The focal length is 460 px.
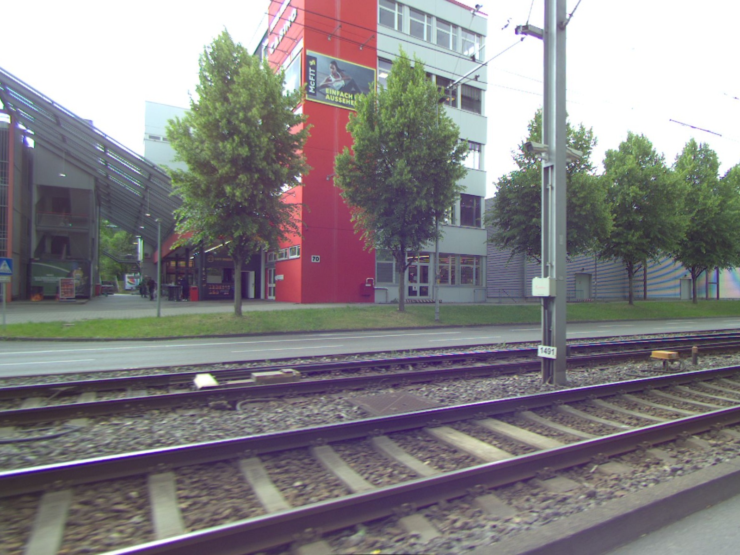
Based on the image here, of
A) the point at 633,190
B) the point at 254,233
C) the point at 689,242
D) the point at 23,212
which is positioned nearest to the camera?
the point at 254,233

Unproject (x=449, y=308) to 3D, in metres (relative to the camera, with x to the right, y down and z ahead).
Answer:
(4.54, 1.69, 25.71)

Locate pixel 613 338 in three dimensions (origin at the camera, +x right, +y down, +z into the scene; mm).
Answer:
(6234, 1514, 11455)

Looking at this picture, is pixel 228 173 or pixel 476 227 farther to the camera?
pixel 476 227

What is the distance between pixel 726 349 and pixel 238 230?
15.5 metres

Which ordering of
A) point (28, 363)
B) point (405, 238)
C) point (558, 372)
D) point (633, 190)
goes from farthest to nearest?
point (633, 190) → point (405, 238) → point (28, 363) → point (558, 372)

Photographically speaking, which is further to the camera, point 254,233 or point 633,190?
point 633,190

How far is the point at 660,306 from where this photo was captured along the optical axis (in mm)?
33481

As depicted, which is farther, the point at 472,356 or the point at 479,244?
the point at 479,244

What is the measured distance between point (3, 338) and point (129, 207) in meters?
32.7

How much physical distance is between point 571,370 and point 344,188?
59.7 feet

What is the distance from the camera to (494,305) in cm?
2790

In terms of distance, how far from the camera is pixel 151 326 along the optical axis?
17485 mm

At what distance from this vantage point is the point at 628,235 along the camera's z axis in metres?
30.9

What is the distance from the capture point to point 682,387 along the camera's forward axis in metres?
6.56

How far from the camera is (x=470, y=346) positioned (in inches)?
418

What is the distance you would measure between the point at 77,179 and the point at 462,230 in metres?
30.3

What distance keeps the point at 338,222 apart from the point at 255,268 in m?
9.79

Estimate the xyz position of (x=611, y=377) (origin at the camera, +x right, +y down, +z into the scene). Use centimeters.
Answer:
(347, 139, 643)

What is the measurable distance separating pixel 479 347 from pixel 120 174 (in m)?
33.5

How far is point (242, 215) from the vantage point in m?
18.4

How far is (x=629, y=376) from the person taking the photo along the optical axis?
6578mm

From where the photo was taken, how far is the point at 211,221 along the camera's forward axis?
757 inches
